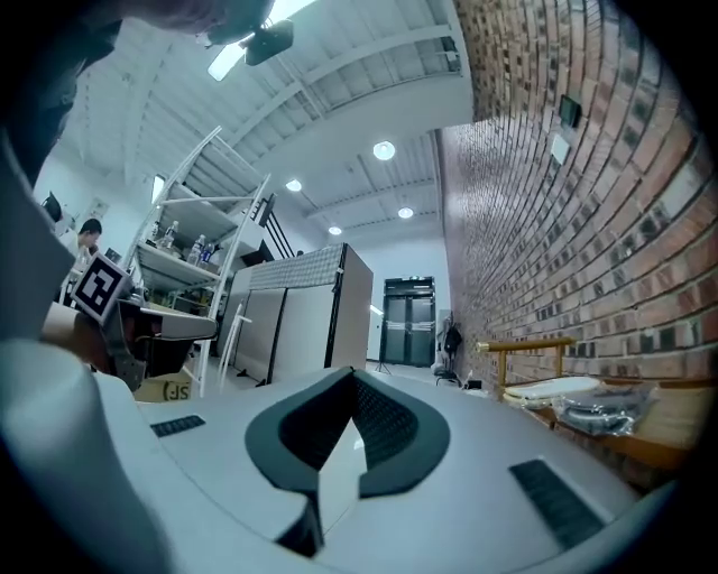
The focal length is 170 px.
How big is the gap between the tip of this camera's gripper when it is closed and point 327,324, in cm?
158.8

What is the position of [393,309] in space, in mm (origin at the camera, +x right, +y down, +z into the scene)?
(1471, 929, 6095)

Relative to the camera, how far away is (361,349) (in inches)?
82.67

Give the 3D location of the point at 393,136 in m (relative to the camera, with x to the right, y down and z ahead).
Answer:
(0.373, -1.386, 1.259)

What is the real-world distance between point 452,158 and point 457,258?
2.03 m

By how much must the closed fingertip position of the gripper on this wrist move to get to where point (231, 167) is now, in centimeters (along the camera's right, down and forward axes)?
(-94.9, -97.8, 89.8)

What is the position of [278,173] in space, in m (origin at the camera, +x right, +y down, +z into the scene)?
(-0.926, -1.394, 1.792)

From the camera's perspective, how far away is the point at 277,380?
1772 millimetres

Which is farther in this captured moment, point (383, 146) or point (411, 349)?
point (411, 349)

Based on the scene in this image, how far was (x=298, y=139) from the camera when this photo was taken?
1383 millimetres

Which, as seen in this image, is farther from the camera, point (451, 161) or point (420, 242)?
point (420, 242)

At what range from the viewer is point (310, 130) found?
1.29 m

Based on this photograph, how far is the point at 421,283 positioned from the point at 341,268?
4.81 meters

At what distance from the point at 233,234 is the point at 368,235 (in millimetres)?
6746

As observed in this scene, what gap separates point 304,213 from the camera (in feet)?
22.08

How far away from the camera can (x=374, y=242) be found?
23.638 ft

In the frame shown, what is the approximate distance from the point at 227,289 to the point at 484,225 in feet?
16.62

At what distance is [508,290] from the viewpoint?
0.98 metres

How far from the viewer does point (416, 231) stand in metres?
6.42

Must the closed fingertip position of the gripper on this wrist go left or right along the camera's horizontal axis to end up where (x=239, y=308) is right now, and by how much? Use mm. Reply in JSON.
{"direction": "left", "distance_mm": 756}

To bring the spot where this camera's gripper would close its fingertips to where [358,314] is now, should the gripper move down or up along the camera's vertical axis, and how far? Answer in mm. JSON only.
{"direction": "down", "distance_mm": 312}

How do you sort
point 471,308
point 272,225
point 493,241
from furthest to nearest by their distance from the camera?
point 272,225, point 471,308, point 493,241

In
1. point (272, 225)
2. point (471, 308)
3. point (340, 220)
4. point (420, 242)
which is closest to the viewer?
point (471, 308)

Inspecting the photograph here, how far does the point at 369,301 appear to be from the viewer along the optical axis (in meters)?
2.37

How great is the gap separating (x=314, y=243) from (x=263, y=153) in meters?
5.48

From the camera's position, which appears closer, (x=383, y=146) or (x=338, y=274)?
(x=338, y=274)

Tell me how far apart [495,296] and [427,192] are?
530.8cm
